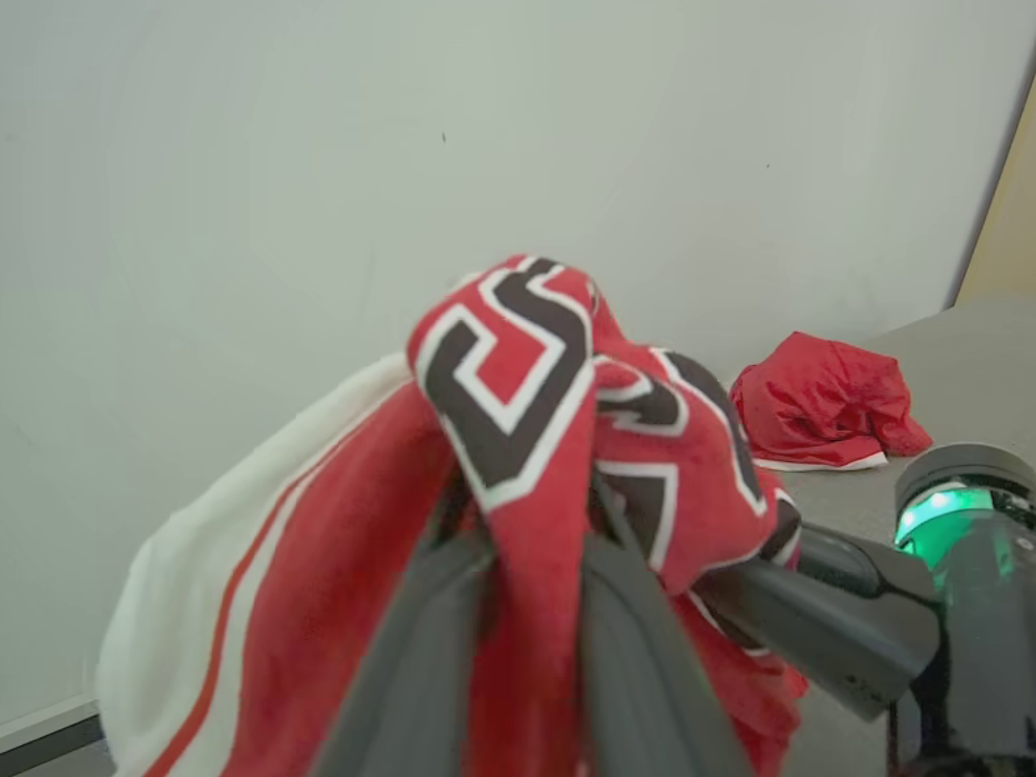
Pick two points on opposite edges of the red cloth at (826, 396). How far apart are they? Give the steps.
Actual size ≈ 11.1 cm
Edges: (817, 338), (838, 466)
Size in the image = sqrt((838 - 817)^2 + (466 - 338)^2) = 130 px
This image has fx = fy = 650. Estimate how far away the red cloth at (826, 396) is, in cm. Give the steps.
Distance = focal length * actual size / size in the image = 650 * 11.1 / 130 = 55.5 cm
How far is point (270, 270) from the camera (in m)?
0.595
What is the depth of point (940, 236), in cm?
143.4
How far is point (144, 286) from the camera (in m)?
0.536
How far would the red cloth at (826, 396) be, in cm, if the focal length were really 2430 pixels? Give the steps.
Distance = focal length * actual size / size in the image = 2430 * 11.1 / 130 = 207.5 cm
